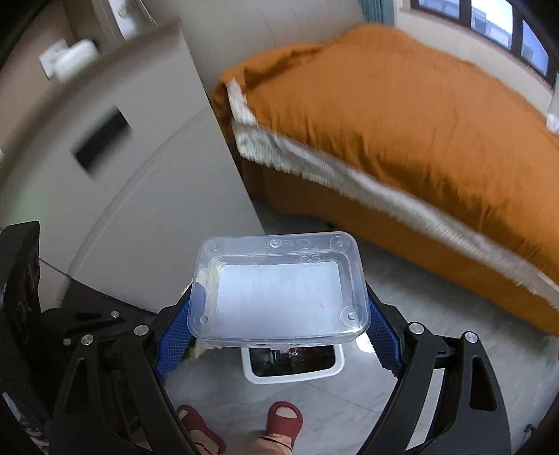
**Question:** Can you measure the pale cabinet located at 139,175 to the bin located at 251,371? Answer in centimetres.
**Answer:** 40.9 cm

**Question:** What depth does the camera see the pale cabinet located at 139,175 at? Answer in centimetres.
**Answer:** 22.7 cm

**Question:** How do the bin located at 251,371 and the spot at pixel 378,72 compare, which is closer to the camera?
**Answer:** the bin located at 251,371

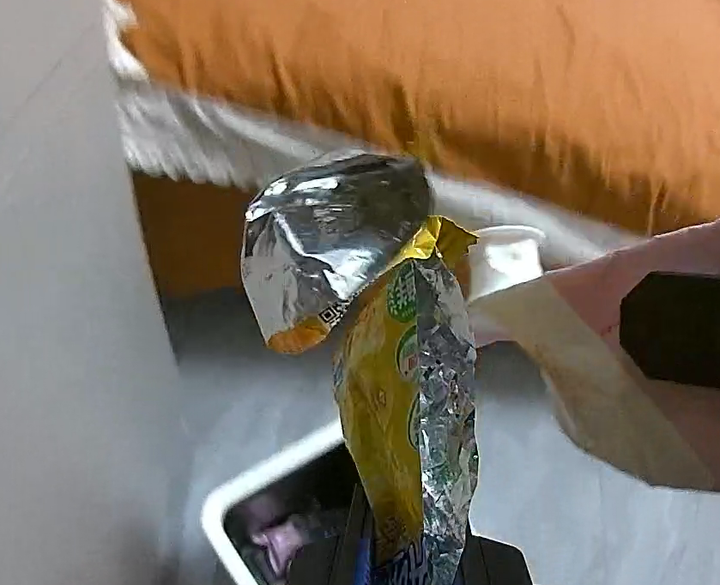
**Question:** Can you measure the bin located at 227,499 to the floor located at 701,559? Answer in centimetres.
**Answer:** 85.2 cm

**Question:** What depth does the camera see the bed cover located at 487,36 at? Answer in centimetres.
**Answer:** 53.1 cm

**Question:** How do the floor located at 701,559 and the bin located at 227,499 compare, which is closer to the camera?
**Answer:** the bin

